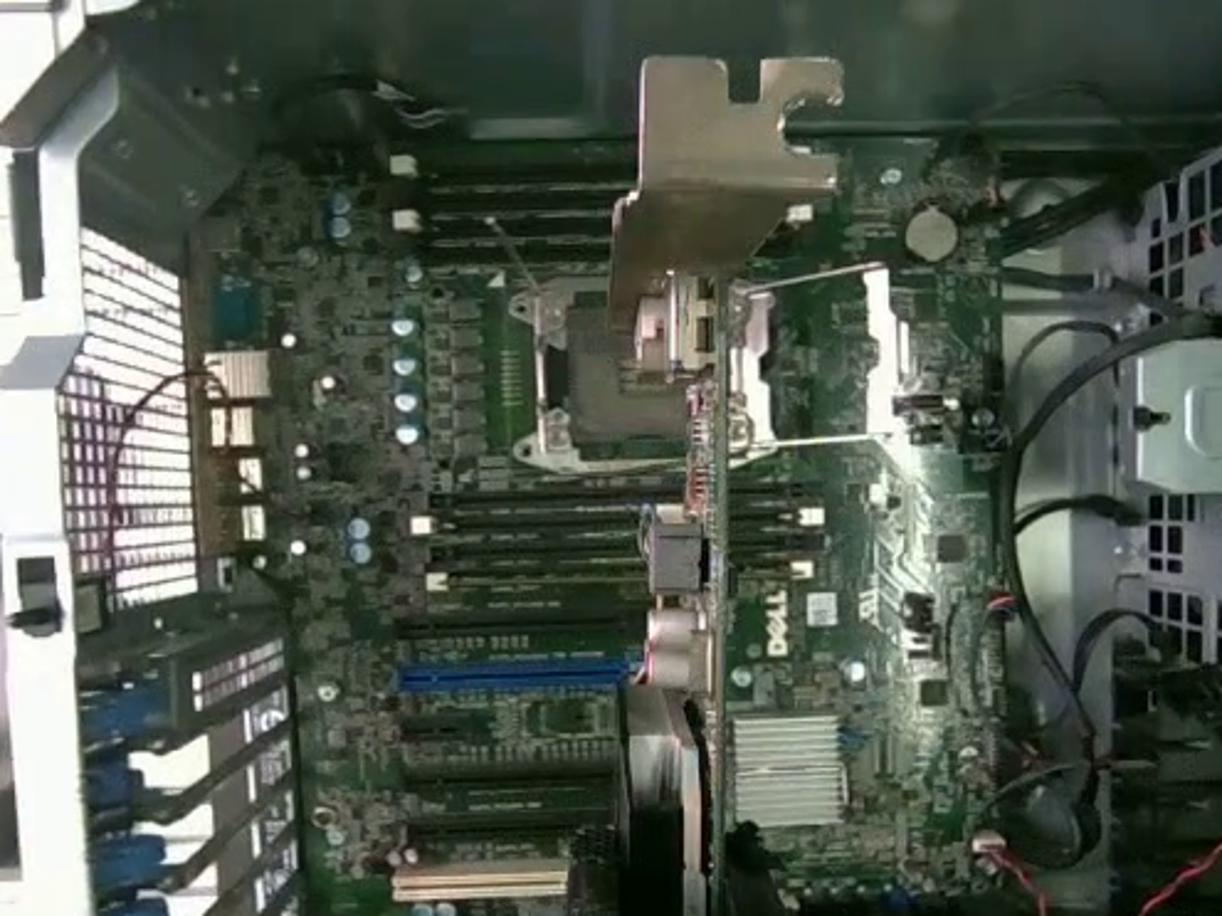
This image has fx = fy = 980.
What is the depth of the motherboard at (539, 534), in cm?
38.4
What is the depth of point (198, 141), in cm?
29.4
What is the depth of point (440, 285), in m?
0.38
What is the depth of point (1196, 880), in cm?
32.1
